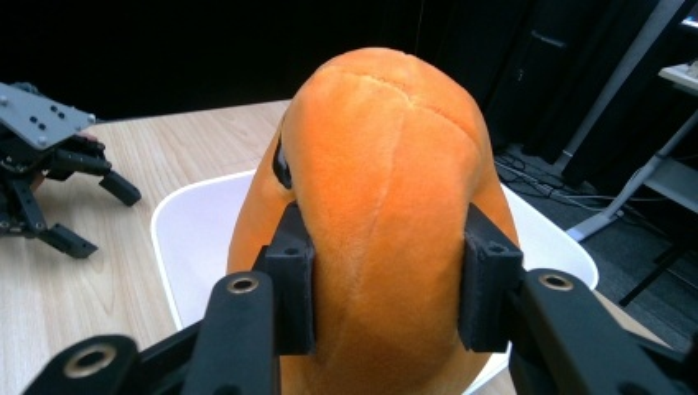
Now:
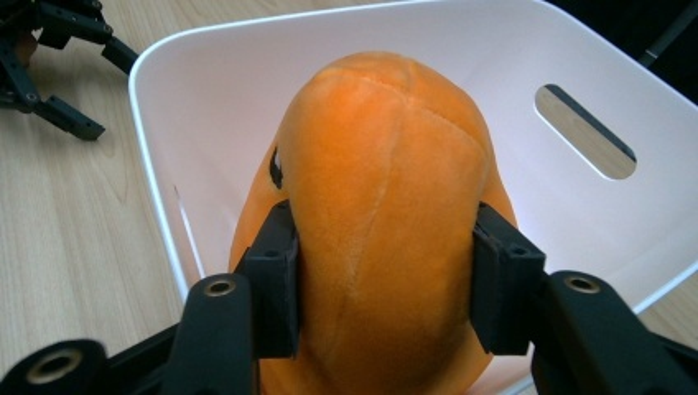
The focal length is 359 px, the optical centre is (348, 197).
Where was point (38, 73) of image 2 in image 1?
[38, 200]
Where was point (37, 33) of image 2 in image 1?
[45, 171]
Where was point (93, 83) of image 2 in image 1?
[86, 207]
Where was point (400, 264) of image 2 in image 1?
moved
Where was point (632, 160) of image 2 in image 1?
hidden
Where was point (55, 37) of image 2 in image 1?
[60, 172]
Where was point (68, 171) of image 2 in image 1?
[59, 288]
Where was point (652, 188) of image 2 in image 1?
hidden
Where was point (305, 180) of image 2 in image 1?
moved
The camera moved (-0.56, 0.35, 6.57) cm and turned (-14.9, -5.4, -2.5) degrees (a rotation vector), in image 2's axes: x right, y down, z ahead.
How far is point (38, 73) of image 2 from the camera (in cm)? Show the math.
Same point in image 1: (38, 200)
Lens distortion: small
Corrected for the turn = (38, 200) rotated by (14.9, 5.4, 2.5) degrees = (85, 95)
Parallax in x = 85 - 38 = 47 px
Pixels from centre = 85 - 348 = -263 px
Depth = (focal length · move right - pixels from centre · move ahead) / parallax = (359 · (-0.56) - (-263) · 6.57) / 47 = (-201.04 - (-1727.91)) / 47 = 1526.87 / 47 = 32.5 cm
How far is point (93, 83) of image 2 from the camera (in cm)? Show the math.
Same point in image 1: (86, 207)
Lens distortion: small
Corrected for the turn = (86, 207) rotated by (14.9, 5.4, 2.5) degrees = (130, 104)
Parallax in x = 130 - 93 = 37 px
Pixels from centre = 130 - 348 = -218 px
Depth = (focal length · move right - pixels from centre · move ahead) / parallax = (359 · (-0.56) - (-218) · 6.57) / 37 = (-201.04 - (-1432.26)) / 37 = 1231.22 / 37 = 33.3 cm
